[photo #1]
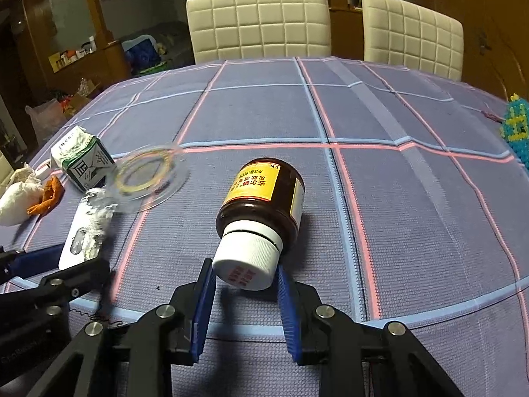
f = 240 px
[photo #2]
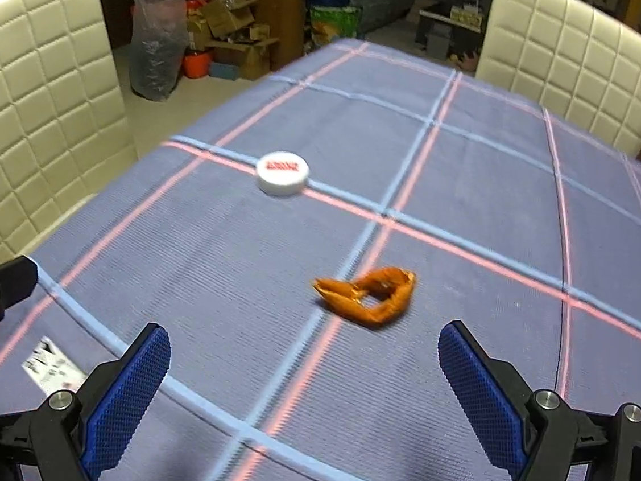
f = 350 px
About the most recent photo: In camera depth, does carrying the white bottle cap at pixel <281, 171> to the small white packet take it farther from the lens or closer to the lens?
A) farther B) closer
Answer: B
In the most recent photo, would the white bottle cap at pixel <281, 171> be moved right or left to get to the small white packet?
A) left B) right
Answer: A
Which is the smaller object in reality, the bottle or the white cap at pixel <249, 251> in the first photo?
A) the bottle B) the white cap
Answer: B
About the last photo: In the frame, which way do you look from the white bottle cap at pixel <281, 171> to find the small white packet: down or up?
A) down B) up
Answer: A
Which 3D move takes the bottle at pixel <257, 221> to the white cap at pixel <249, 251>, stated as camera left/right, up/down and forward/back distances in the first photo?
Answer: Left 4 mm / down 13 mm / back 8 mm.
